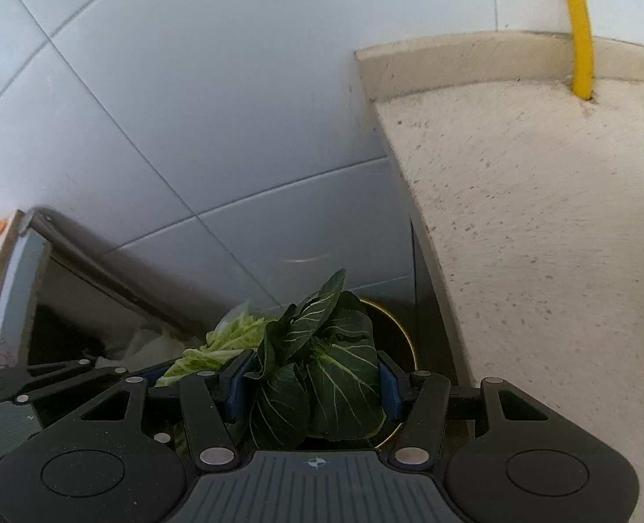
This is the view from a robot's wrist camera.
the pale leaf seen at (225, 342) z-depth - 17.1 cm
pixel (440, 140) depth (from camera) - 19.2 cm
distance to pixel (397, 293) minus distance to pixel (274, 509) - 49.1 cm
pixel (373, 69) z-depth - 20.9 cm
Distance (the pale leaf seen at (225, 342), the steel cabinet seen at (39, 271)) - 25.8 cm
